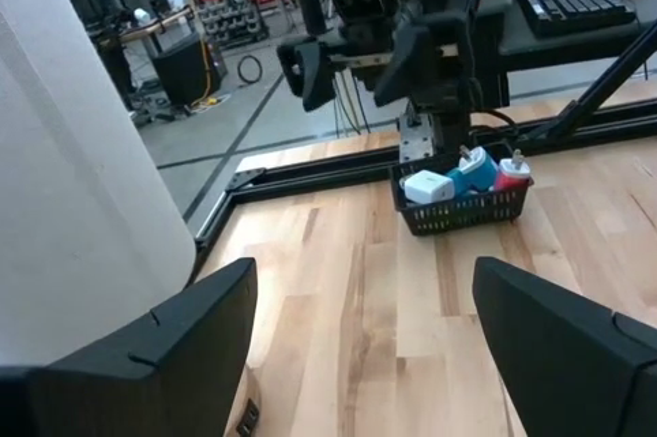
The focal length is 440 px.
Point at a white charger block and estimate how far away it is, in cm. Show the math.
Pixel: (428, 187)
Edge pixels: (404, 187), (453, 187)
Apparent size = 453 − 404 = 49 px
Actual size ≈ 5.6 cm
Depth = focal length × actual size ÷ apparent size = 440 × 5.6 ÷ 49 = 50.3 cm
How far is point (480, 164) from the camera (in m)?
0.510
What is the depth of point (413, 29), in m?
0.361
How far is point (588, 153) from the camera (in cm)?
58.8
